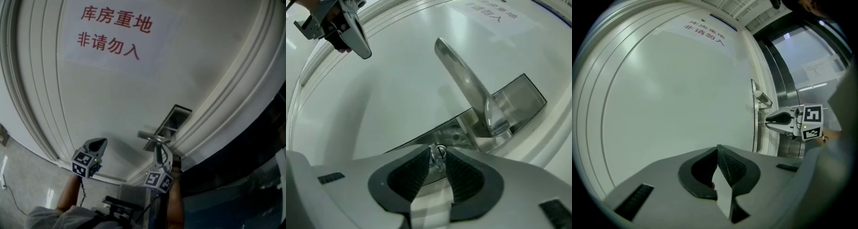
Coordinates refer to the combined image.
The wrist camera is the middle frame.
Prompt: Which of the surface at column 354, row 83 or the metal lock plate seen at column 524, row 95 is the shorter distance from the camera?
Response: metal lock plate seen at column 524, row 95

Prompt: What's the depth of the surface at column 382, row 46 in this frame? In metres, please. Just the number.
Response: 0.256

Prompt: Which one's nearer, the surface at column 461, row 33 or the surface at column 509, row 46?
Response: surface at column 509, row 46

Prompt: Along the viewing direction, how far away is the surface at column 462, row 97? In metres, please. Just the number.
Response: 0.155

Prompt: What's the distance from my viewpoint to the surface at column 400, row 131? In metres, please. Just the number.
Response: 0.171

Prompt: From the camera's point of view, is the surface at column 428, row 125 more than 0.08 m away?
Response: Yes

